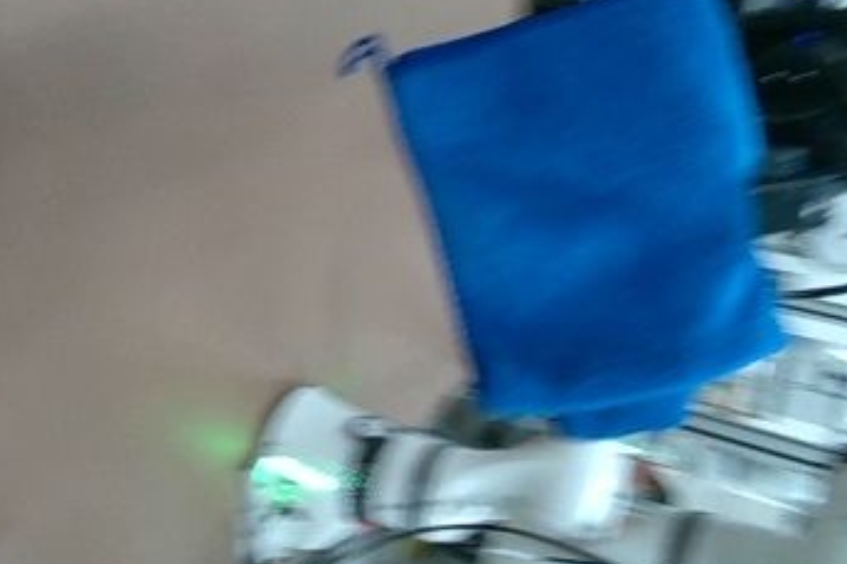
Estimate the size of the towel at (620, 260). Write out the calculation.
Real size ≈ 12.7 cm
Edges: (547, 14), (669, 425)
Apparent size = √((669 - 547)² + (425 - 14)²) = 429 px
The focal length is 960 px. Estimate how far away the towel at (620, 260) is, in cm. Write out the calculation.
Distance from the camera = focal length × real size / apparent size = 960 × 12.7 / 429 = 28.4 cm
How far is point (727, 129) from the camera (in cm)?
26.2
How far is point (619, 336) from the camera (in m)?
0.276
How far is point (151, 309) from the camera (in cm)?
89.7
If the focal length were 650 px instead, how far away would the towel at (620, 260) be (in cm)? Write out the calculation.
Distance from the camera = focal length × real size / apparent size = 650 × 12.7 / 429 = 19.2 cm
